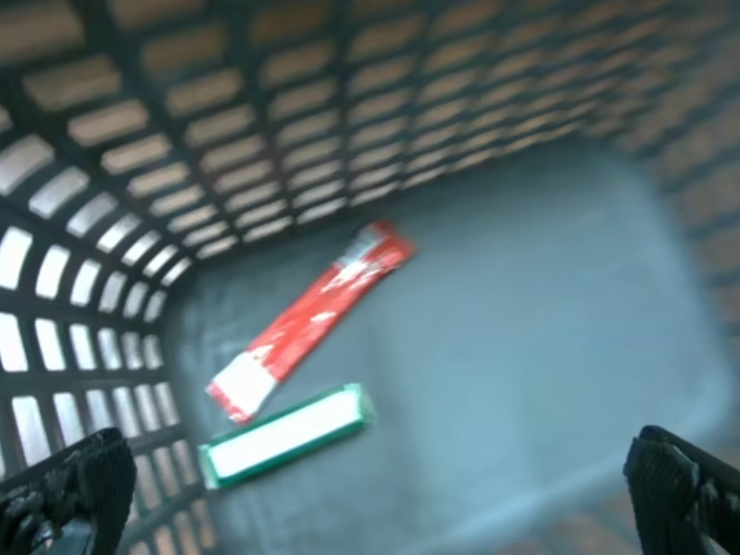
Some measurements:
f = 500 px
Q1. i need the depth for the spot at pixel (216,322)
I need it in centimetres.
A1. 32.9 cm

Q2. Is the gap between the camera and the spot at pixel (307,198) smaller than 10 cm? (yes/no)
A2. No

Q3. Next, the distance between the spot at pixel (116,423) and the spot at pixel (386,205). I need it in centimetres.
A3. 20.5 cm

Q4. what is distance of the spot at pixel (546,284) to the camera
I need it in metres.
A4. 0.344 m

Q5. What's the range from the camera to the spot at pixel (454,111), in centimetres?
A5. 26.4 cm

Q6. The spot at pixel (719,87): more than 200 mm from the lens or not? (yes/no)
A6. Yes

